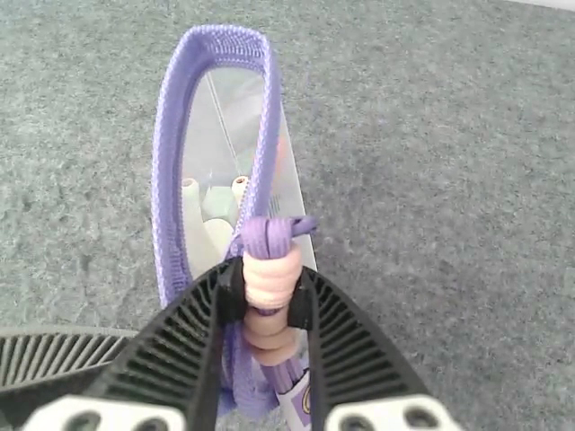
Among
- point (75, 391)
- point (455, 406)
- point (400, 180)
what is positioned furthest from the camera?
point (400, 180)

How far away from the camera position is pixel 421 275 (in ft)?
0.941

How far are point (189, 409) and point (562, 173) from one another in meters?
0.329

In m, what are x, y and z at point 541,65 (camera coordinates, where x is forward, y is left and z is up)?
(0.332, -0.200, 0.123)

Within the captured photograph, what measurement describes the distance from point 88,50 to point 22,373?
287mm

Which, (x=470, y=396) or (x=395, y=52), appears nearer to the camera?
(x=470, y=396)

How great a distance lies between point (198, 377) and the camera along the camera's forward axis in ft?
0.278

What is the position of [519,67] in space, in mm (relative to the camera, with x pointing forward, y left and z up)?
(331, -182, 121)

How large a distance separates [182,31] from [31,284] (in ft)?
0.720

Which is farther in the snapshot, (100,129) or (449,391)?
(100,129)

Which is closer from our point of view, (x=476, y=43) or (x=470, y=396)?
(x=470, y=396)

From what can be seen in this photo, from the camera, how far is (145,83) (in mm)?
315

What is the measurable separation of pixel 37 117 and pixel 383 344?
31.8cm

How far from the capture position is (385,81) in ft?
1.061

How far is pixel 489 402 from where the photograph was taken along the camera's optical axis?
0.268 meters

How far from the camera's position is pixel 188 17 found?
331 mm

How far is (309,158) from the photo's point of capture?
1.002 ft

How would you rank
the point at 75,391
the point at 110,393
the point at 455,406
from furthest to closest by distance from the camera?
the point at 455,406 → the point at 75,391 → the point at 110,393

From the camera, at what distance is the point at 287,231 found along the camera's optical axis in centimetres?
11.4

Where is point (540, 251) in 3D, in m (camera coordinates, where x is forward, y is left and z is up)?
(0.294, -0.176, -0.026)

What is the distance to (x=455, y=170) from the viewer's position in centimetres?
30.7

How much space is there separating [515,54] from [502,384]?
257 millimetres

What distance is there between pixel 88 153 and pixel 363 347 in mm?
276
